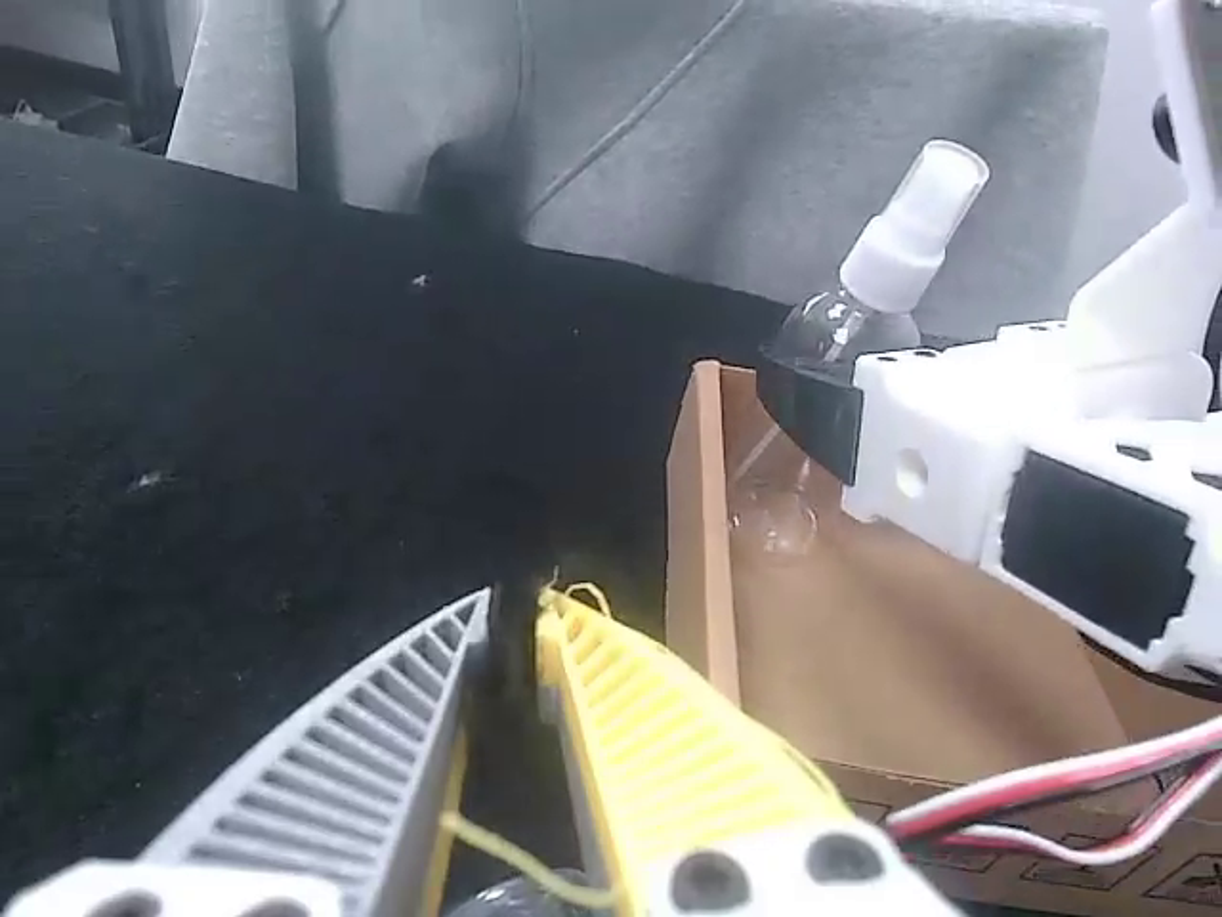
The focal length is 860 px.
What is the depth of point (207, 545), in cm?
28.1
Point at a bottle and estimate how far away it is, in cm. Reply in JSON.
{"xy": [863, 316], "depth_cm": 25.9}
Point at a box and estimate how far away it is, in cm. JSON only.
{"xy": [892, 660], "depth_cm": 28.2}
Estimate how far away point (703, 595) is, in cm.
22.8
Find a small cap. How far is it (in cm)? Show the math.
Pixel: (888, 268)
Opposite edges: (886, 207), (946, 245)
Size in the image = √((946 - 886)² + (245 - 207)²) = 71 px
Physical size ≈ 2.0 cm
Distance from the camera = focal length · physical size / size in the image = 860 · 2.0 / 71 = 24.2 cm
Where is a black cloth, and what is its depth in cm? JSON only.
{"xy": [294, 415], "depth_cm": 33.7}
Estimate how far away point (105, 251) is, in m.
0.40
